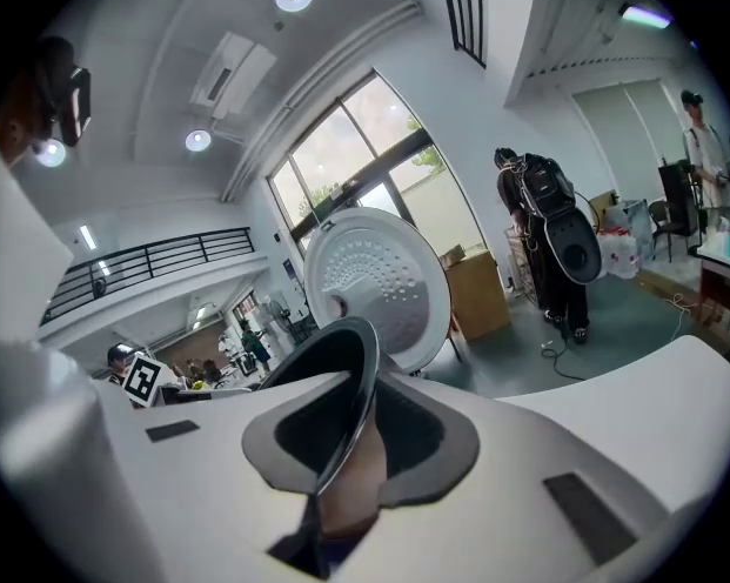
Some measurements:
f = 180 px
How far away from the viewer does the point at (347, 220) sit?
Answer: Approximately 0.23 meters
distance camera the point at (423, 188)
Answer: Approximately 2.48 meters
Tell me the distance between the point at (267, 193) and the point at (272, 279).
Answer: Approximately 2.13 meters
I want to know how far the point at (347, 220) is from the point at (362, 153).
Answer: Approximately 3.33 meters
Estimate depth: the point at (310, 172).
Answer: Approximately 3.17 meters
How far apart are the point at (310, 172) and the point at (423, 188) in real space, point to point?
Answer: Approximately 2.34 meters
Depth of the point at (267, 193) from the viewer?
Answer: Approximately 3.57 meters
